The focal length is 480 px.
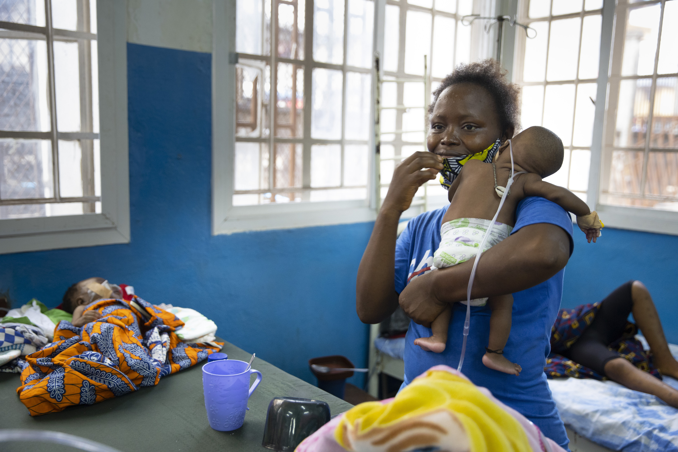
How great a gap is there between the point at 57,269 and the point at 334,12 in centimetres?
202

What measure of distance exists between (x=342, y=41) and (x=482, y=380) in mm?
2372

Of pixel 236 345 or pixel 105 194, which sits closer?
pixel 105 194

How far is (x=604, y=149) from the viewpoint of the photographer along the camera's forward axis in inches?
131

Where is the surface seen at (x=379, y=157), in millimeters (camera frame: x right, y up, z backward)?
(259, 434, -3082)

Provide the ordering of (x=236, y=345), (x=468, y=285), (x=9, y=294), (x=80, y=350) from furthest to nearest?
(x=236, y=345), (x=9, y=294), (x=80, y=350), (x=468, y=285)

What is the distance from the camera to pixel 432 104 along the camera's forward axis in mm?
1399

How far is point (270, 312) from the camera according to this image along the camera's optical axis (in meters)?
2.75

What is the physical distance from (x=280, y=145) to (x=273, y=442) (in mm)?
1930

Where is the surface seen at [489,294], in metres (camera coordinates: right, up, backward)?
(0.31, -0.14, -1.00)

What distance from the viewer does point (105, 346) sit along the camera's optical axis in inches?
56.6

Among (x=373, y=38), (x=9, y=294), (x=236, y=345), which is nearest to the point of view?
(x=9, y=294)

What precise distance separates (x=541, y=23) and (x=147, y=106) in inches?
118

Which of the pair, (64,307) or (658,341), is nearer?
(64,307)

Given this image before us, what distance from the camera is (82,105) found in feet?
6.91

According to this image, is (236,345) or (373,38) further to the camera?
(373,38)

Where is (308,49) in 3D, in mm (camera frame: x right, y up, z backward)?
(-177, 1015, -2789)

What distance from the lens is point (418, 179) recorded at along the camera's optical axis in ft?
3.99

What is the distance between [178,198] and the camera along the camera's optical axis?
232 centimetres

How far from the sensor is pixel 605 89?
325 centimetres

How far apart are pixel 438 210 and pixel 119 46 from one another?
1.57 meters

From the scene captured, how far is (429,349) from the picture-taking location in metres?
1.11

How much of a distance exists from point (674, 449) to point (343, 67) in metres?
2.47
